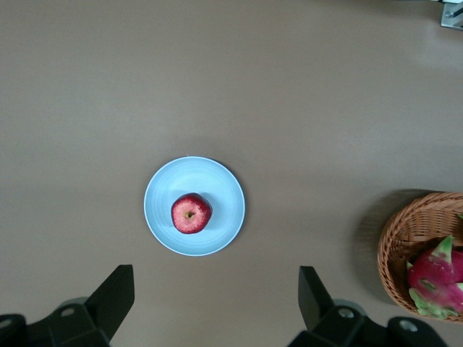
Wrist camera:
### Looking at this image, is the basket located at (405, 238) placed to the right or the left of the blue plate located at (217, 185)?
right

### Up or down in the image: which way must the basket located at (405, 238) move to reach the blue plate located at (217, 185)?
up

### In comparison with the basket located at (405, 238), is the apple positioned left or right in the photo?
left

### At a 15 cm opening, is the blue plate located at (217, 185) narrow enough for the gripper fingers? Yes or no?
no

